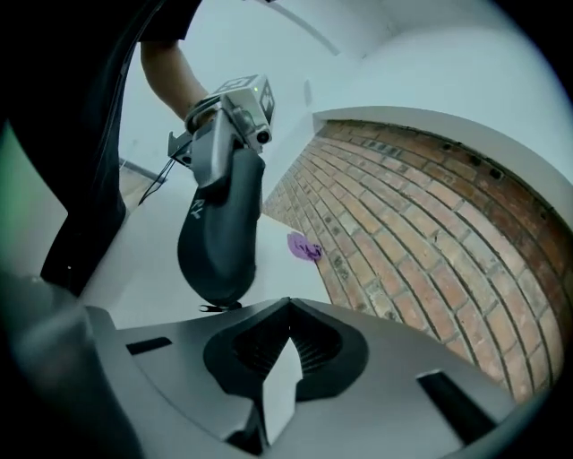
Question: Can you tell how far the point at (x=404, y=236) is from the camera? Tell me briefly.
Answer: Measured from the camera, the point at (x=404, y=236) is 0.328 metres away.

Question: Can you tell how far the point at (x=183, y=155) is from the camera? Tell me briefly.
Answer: Measured from the camera, the point at (x=183, y=155) is 0.135 metres away.

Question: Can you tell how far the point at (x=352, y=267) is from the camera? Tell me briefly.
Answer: Measured from the camera, the point at (x=352, y=267) is 0.427 metres away.

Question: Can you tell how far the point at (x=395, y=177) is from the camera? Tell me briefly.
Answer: Measured from the camera, the point at (x=395, y=177) is 0.401 metres away.

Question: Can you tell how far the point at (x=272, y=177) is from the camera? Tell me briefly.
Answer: Measured from the camera, the point at (x=272, y=177) is 1.290 metres away.

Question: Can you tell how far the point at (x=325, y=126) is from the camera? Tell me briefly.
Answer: Measured from the camera, the point at (x=325, y=126) is 0.982 metres away.

